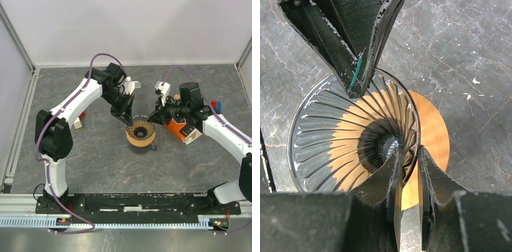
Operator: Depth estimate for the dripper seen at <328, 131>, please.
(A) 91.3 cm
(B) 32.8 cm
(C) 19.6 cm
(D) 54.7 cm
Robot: (C) 19.6 cm
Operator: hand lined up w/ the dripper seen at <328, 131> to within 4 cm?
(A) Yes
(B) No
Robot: (B) No
